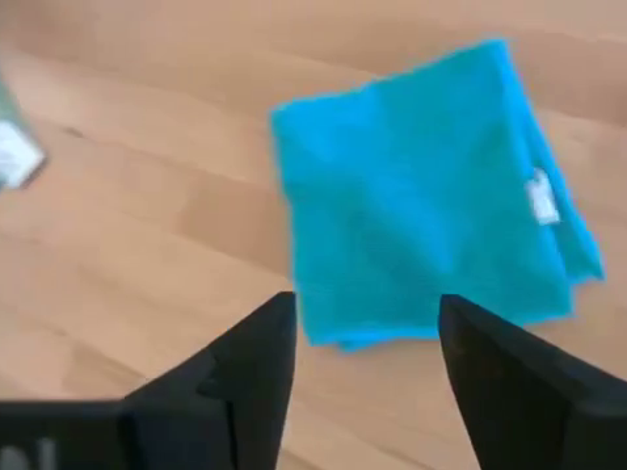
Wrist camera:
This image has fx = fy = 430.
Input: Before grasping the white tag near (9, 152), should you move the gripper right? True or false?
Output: false
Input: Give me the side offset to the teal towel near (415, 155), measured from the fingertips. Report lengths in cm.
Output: 3.8 centimeters to the right
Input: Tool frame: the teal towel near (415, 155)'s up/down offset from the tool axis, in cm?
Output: 1.1 centimeters up
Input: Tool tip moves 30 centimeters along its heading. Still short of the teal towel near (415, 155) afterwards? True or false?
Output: false
